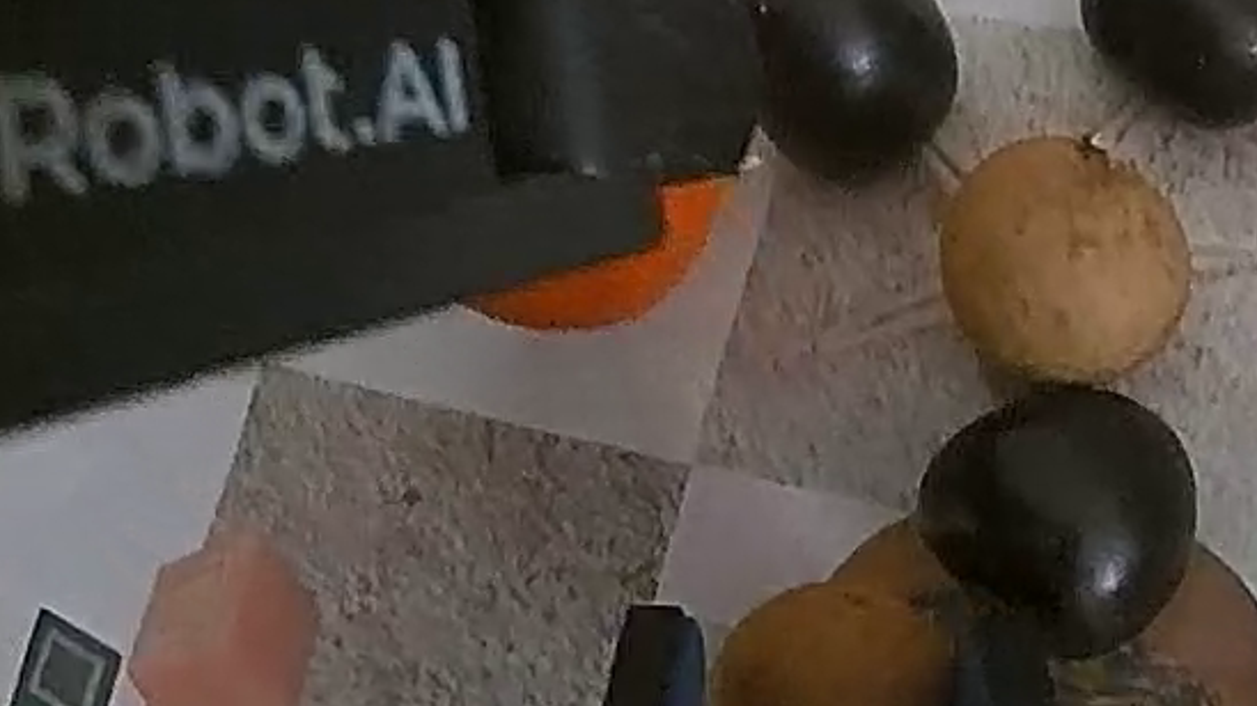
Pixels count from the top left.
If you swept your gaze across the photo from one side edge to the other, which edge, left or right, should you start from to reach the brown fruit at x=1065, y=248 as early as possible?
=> right
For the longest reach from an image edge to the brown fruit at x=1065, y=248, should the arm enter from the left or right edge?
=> left
